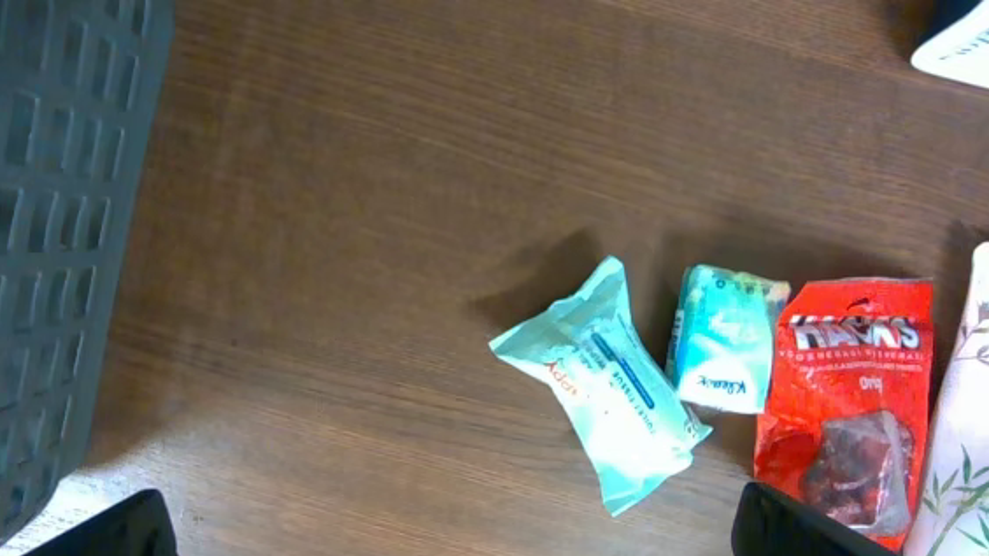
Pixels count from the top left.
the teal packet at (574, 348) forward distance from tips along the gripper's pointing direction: 0.194 metres
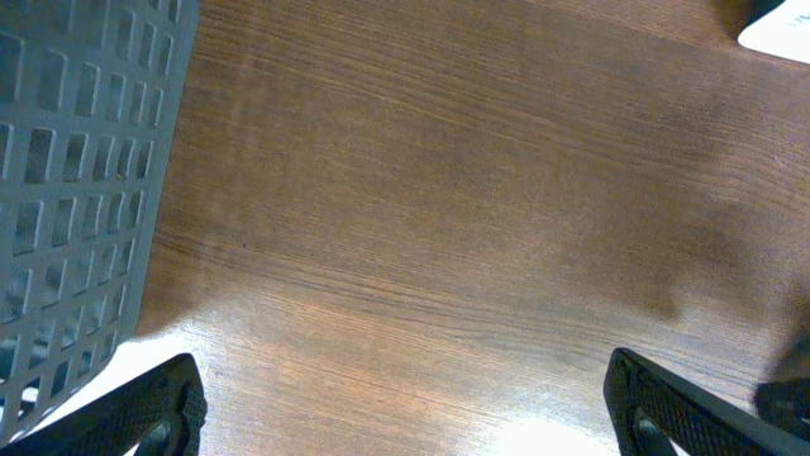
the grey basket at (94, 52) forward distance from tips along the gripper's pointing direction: 0.169 metres
